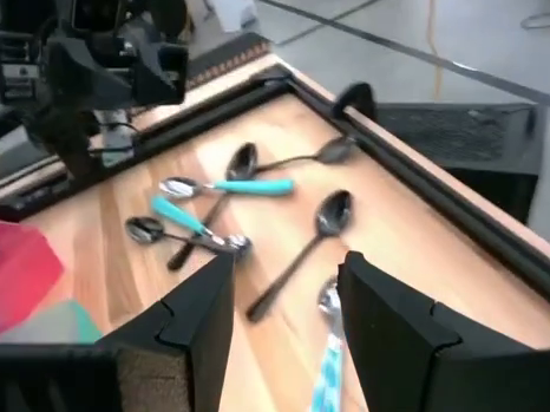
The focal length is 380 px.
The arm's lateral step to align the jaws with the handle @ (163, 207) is 12.9 cm left.
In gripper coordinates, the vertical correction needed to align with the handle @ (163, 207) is 12.8 cm down.
